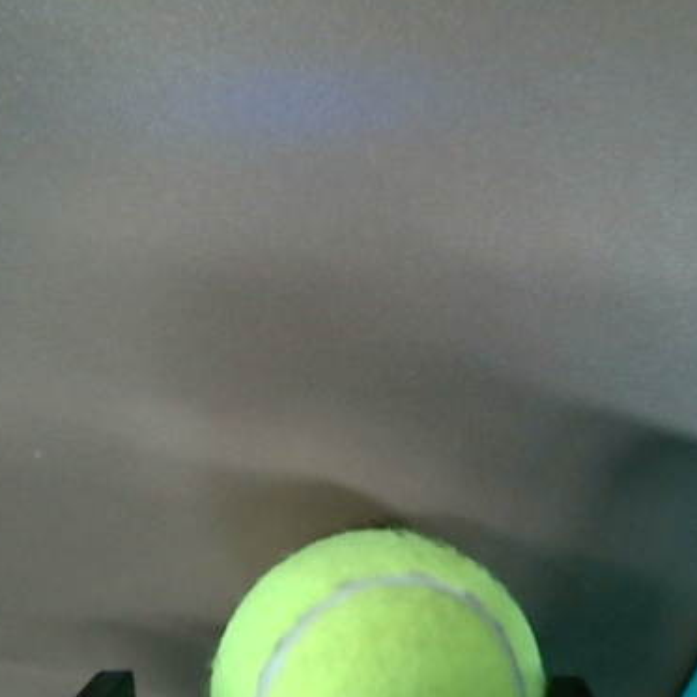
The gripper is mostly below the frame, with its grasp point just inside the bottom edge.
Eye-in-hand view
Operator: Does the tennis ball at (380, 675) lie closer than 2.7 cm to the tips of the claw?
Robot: No.
